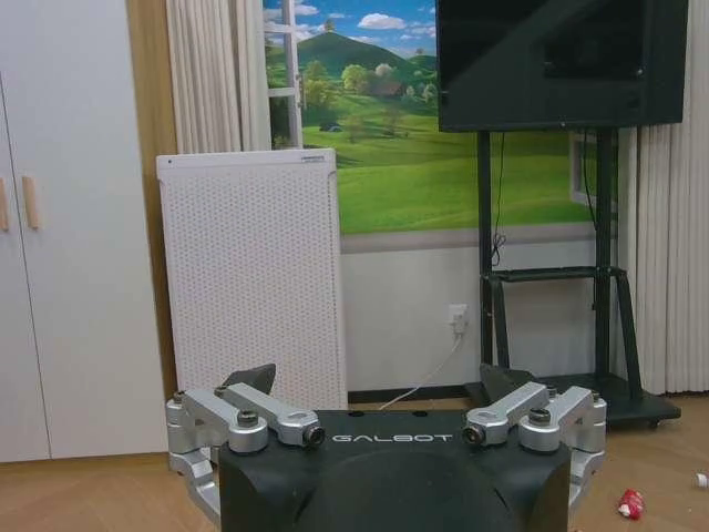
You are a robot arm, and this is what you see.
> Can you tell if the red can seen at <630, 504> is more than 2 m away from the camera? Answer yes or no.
no
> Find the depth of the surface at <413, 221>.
1.91 m
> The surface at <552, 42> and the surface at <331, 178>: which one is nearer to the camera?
the surface at <331, 178>
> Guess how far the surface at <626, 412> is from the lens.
1.61 m
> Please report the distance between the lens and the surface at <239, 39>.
1.65 m
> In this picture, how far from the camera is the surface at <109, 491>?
1.42 m
